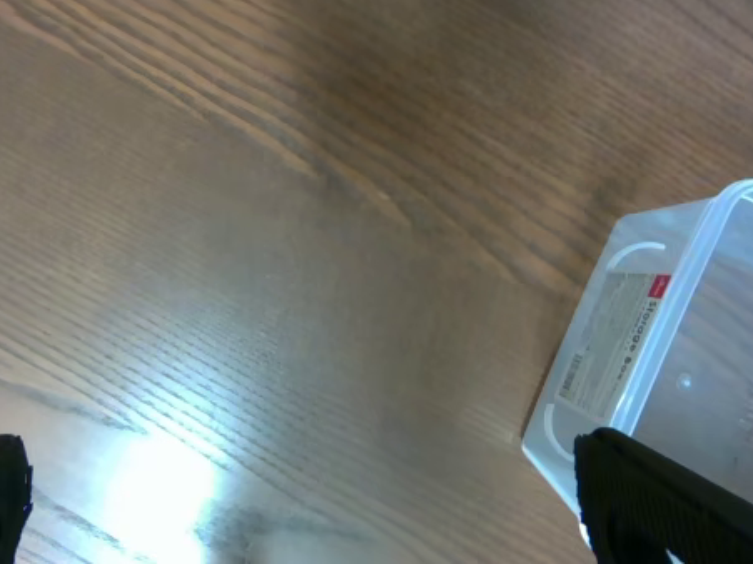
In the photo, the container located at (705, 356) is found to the right of the gripper.
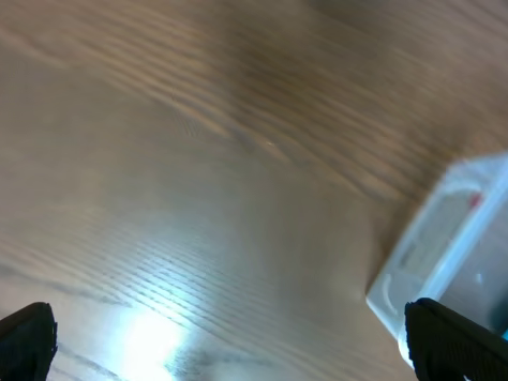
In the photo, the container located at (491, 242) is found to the right of the gripper.
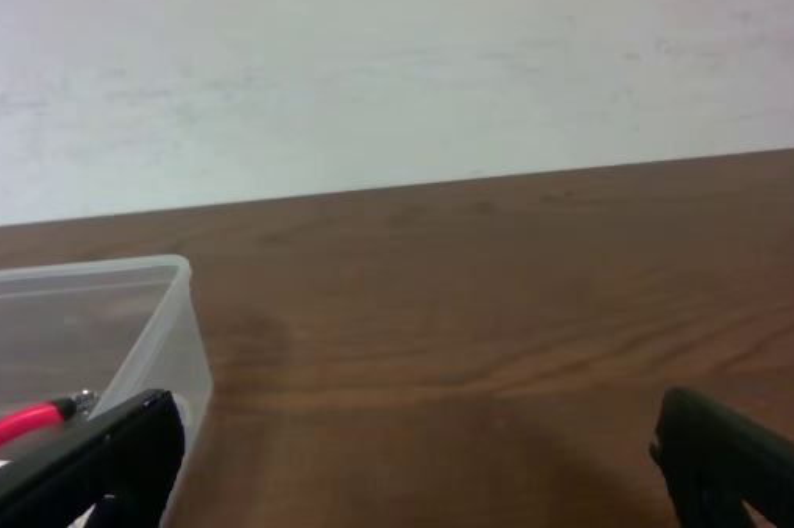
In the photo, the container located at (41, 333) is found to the left of the gripper.
